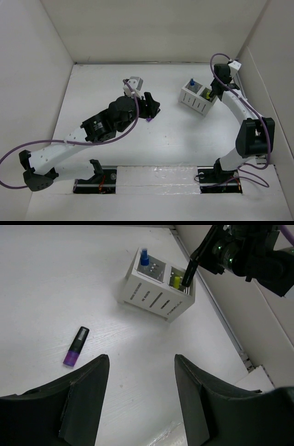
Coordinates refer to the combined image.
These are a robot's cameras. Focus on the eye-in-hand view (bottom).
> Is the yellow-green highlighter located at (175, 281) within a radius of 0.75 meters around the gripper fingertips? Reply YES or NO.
YES
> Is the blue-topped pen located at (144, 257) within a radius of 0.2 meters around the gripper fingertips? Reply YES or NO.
NO
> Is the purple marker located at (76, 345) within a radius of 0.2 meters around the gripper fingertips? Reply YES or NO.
NO
